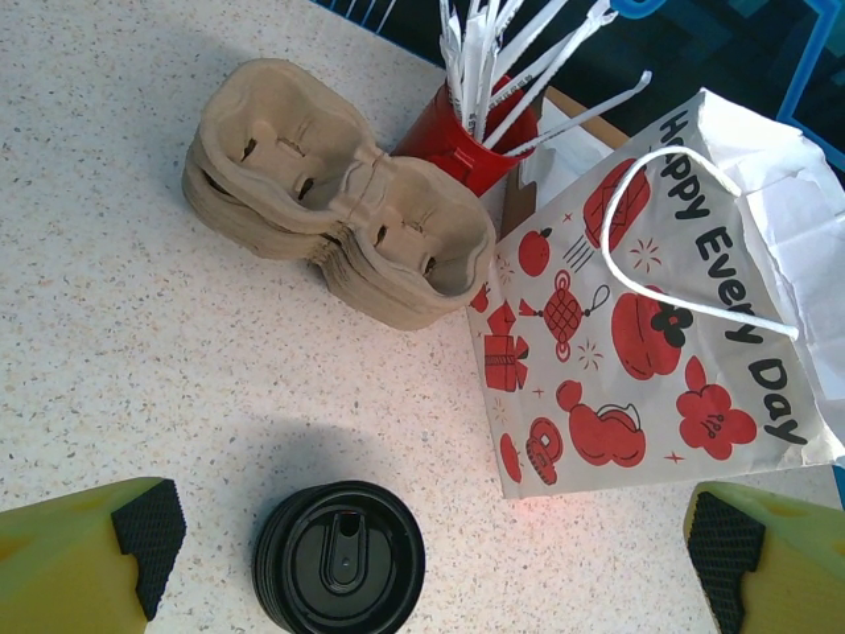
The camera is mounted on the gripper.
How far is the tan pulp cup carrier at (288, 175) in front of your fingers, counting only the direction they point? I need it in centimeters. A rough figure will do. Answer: 30 cm
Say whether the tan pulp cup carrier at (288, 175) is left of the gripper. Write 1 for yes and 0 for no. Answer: 1
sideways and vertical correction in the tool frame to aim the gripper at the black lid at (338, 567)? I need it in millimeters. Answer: Left by 54 mm, down by 199 mm
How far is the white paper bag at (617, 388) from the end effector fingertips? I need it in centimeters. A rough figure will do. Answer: 27 cm
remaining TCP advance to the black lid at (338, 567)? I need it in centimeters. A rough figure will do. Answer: 13 cm
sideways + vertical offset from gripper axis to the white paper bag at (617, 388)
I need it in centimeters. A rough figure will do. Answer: Right by 12 cm, down by 12 cm
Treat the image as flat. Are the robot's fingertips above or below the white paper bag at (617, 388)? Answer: Below
